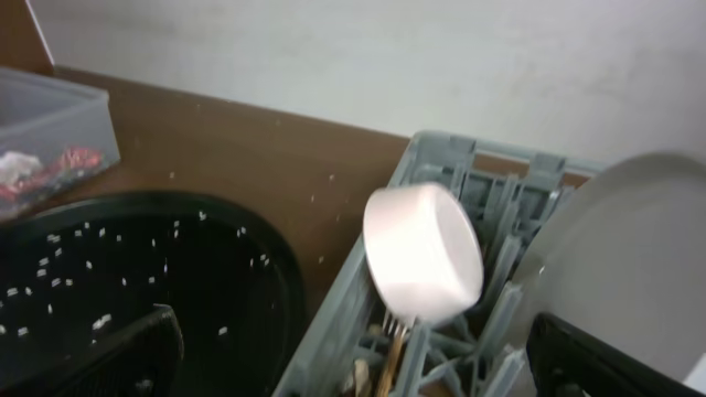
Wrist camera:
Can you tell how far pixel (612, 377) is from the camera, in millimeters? 65 mm, roughly.
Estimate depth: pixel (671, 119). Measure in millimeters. Close to 494 mm.
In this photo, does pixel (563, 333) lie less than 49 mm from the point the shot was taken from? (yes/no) No
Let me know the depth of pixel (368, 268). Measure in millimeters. 270 mm, roughly.
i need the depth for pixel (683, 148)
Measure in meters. Roughly 0.506 m.
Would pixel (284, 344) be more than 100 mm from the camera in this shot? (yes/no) Yes
